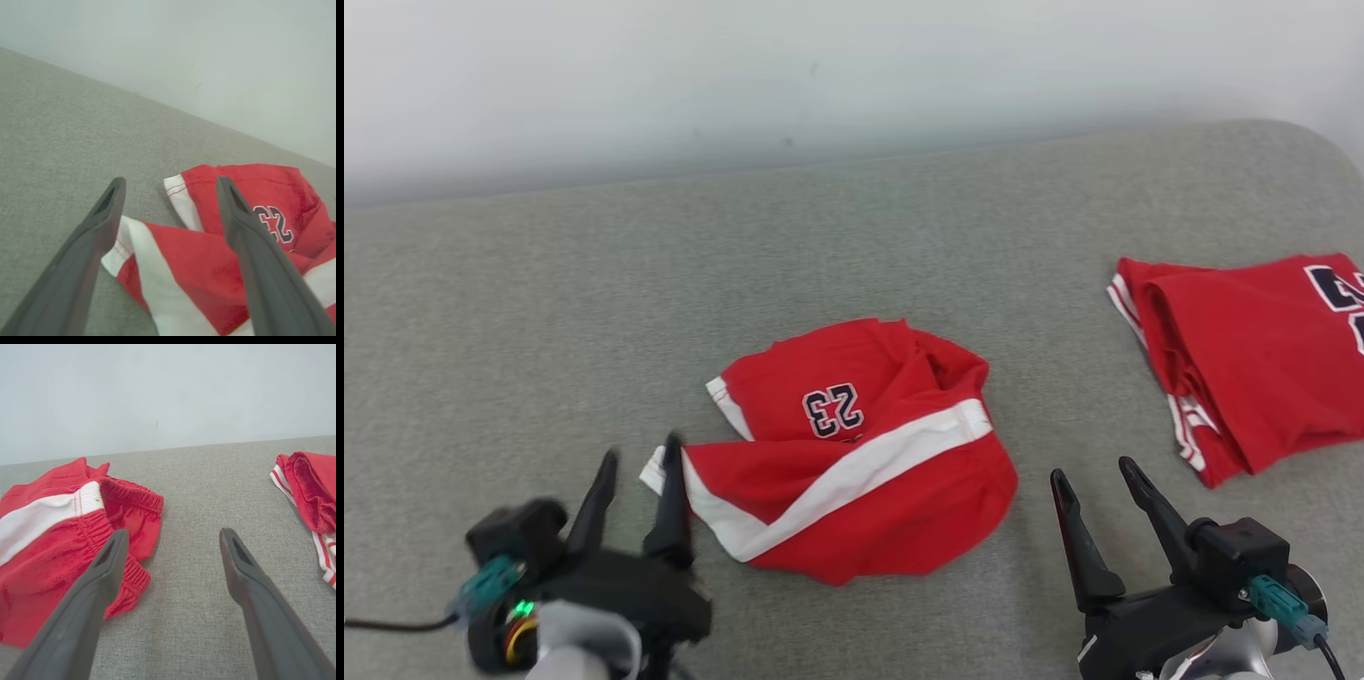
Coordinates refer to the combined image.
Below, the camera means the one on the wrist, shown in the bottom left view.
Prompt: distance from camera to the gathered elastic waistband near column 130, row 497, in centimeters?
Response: 21.3 centimeters.

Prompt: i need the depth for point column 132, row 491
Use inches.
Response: 8.3 inches.

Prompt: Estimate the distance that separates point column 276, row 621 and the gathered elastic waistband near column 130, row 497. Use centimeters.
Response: 17.1 centimeters.

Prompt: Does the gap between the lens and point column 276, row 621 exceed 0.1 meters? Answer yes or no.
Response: No.

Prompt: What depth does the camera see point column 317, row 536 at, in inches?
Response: 7.5 inches.

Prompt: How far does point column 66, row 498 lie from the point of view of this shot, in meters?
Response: 0.160 meters.

